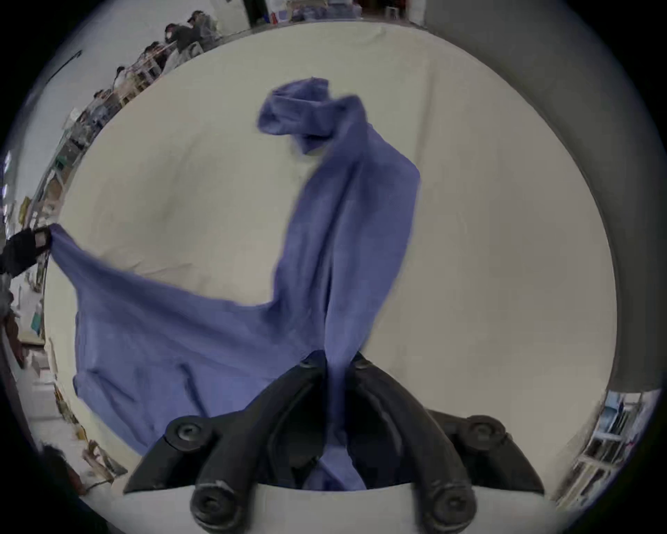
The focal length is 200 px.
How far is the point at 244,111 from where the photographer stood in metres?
0.187

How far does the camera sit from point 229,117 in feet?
0.613

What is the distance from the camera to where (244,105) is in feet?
0.623
